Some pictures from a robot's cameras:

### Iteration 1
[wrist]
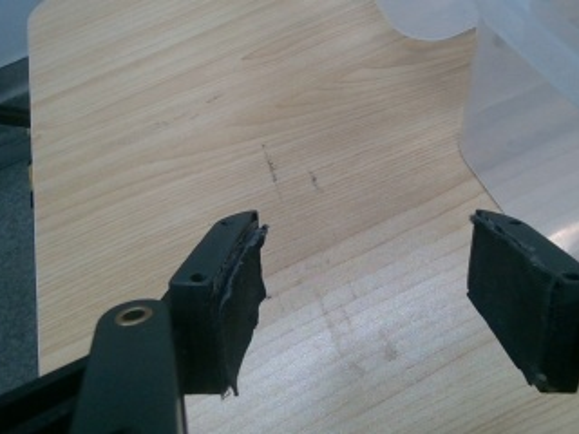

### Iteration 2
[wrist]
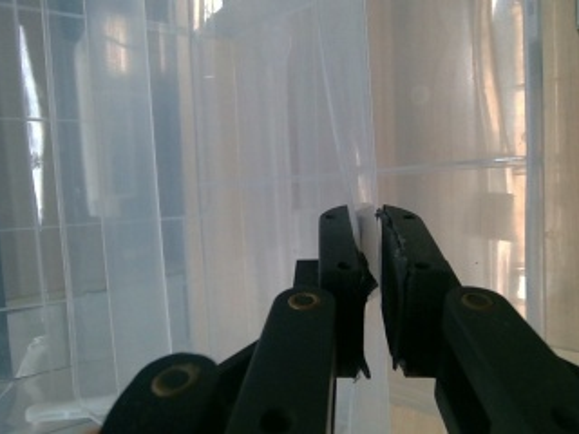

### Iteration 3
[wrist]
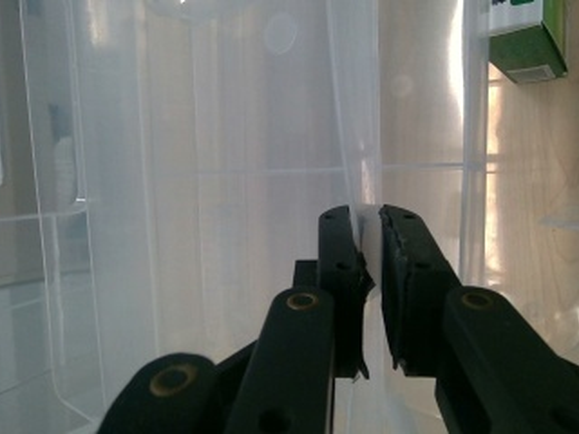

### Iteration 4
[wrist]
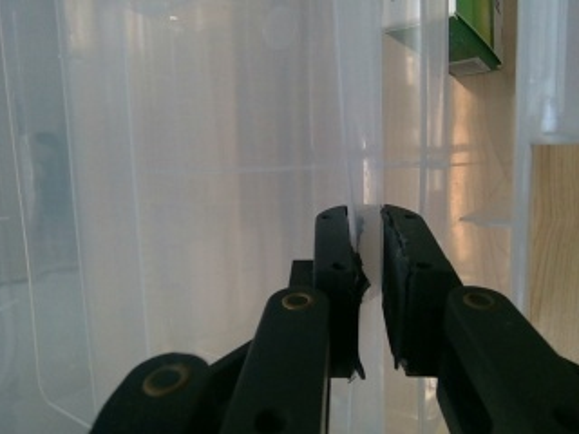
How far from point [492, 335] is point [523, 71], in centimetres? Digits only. 9.6
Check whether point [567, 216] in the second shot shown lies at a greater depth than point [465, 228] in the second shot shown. No
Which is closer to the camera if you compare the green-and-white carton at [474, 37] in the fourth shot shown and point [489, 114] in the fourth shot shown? green-and-white carton at [474, 37] in the fourth shot shown
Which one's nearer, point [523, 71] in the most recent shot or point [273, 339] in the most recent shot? point [273, 339] in the most recent shot
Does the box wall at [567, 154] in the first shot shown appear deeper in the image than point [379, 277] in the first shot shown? No
